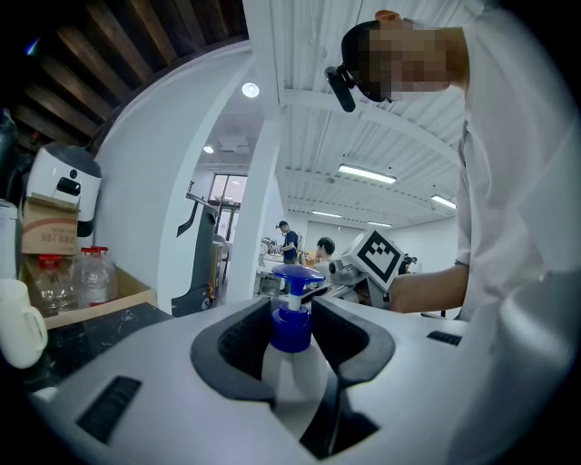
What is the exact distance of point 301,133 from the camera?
1.964 meters

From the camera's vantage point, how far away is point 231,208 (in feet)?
19.722

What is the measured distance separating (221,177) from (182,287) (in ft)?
21.092

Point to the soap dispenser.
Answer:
(289, 368)

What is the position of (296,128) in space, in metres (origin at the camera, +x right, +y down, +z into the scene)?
(0.096, -1.628, 1.875)

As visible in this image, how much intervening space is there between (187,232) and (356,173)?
258.4 cm

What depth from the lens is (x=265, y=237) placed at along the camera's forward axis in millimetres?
5601

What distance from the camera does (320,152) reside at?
2360 mm

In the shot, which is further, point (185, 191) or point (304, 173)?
point (304, 173)

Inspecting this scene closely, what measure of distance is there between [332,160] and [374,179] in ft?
3.899

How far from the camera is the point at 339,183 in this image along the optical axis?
10.219 feet

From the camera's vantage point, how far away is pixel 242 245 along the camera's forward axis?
1316mm

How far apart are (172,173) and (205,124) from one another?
1.131ft

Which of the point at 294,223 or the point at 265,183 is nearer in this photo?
the point at 265,183

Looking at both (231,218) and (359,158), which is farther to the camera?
(231,218)

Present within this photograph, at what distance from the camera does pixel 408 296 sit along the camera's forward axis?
6.15 inches

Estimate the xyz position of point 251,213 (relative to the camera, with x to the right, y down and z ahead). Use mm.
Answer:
(-398, -175, 1351)

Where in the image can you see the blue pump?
(297, 275)

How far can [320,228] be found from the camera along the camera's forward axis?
5.122 metres
